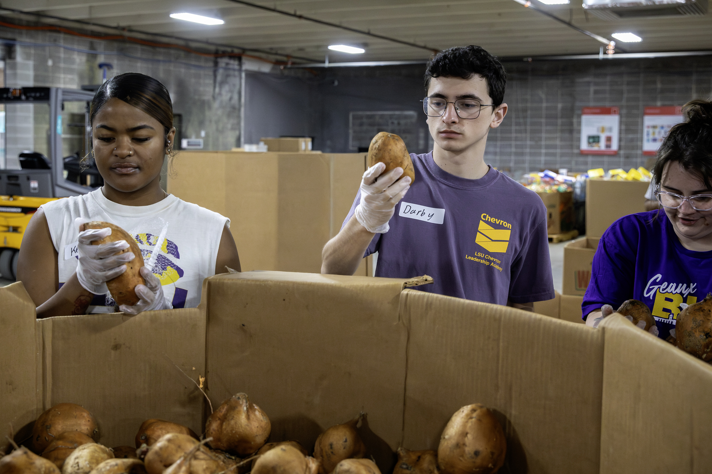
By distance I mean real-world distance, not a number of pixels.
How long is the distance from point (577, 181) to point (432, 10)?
176 inches

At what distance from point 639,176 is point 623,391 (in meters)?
7.94

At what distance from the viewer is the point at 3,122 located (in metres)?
9.38

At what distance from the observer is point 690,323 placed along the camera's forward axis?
4.10 feet

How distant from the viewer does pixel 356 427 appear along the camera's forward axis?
1.10 metres

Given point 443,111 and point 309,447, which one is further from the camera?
point 443,111

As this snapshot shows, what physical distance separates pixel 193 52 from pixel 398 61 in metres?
4.30

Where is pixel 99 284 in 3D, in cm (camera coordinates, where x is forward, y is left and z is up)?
(123, 52, -10)

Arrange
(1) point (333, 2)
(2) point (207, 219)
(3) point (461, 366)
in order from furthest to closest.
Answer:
(1) point (333, 2), (2) point (207, 219), (3) point (461, 366)

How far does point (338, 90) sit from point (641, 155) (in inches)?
270

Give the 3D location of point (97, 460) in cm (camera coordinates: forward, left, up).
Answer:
(99, 42, -36)

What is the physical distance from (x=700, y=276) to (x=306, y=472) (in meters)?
1.06

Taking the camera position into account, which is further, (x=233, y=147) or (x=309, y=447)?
(x=233, y=147)

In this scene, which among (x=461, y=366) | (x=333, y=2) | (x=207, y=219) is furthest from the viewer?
(x=333, y=2)

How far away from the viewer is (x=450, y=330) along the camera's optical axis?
1.03 metres

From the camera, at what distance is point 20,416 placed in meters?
1.10

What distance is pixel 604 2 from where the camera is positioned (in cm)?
455

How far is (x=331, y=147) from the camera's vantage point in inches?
594

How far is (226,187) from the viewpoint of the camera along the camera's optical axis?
127 inches

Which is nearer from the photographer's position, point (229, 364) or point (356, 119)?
point (229, 364)

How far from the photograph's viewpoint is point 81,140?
9.46 meters

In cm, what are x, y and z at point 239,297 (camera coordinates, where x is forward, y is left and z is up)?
(116, 22, -12)

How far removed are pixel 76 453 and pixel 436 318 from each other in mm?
629
